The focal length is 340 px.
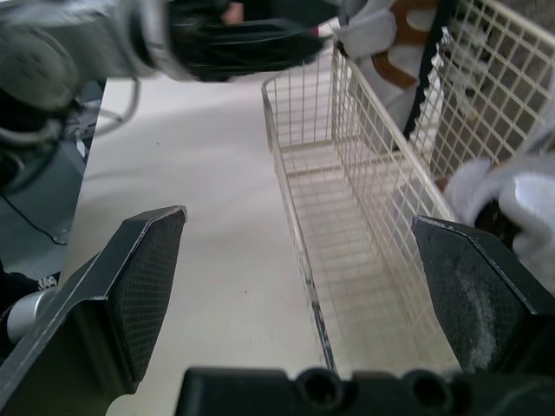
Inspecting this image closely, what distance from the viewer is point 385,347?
22.4 centimetres

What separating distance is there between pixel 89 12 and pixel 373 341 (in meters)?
0.287

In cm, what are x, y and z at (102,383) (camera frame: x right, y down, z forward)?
(-3.3, 3.3, 6.3)

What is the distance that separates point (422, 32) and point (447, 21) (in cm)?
1.7

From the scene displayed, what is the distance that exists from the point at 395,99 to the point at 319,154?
0.358 feet

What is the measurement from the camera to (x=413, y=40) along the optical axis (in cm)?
23.1

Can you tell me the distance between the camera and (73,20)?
22.0cm

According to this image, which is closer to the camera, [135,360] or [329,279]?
[135,360]

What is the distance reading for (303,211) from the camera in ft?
1.017

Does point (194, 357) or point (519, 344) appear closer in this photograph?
point (519, 344)

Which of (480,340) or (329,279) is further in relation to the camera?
(329,279)

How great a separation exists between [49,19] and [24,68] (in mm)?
38

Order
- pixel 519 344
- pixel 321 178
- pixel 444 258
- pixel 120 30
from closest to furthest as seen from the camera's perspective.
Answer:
pixel 519 344
pixel 444 258
pixel 120 30
pixel 321 178

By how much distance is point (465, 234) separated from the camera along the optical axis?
78 mm

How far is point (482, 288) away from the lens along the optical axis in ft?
0.231

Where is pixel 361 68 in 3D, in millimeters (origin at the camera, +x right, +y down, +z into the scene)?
(59, -100, 242)

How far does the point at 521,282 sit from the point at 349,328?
187mm

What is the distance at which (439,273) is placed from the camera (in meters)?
0.088

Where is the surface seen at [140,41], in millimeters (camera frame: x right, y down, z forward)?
(-91, -110, 221)

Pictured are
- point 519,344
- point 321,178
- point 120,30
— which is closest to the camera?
point 519,344

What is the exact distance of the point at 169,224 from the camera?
0.292 ft

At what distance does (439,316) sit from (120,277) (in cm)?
7.7

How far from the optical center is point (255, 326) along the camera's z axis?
24.7 cm
